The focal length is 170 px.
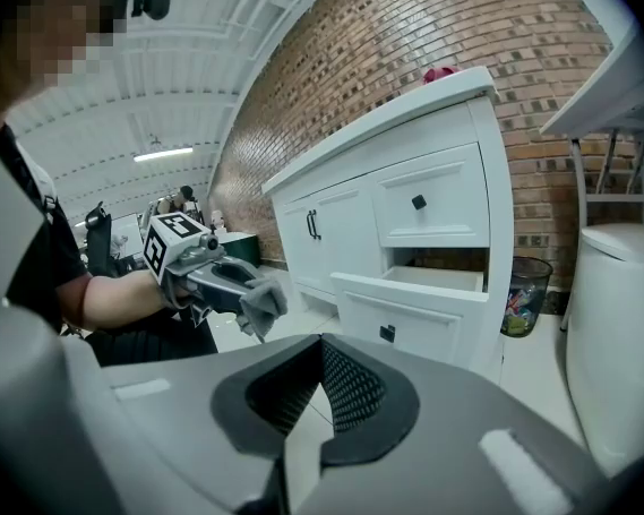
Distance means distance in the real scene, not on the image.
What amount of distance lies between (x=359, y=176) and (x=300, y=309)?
3.036ft

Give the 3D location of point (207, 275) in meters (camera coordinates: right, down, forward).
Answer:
(-0.143, 0.023, 0.192)

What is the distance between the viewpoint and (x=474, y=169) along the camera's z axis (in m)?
0.256

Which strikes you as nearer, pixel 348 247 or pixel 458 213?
pixel 458 213

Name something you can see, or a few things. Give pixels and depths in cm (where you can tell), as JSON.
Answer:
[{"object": "cabinet", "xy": [349, 217], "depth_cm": 56.3}, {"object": "waste bin", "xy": [520, 293]}]

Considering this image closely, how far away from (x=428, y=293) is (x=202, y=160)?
511.8cm

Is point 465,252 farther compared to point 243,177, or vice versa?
point 243,177

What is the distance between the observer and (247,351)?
7.9 cm

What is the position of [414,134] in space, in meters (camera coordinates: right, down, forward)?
(0.218, -0.289, 0.320)

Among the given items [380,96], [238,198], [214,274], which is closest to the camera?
[214,274]

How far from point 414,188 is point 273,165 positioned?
1696 mm

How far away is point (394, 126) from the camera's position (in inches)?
13.51

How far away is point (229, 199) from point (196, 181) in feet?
6.020

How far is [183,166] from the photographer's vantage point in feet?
11.079

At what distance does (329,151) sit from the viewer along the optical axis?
481mm

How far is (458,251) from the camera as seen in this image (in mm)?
701

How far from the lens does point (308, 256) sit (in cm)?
82.1

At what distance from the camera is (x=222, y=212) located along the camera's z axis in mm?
4101
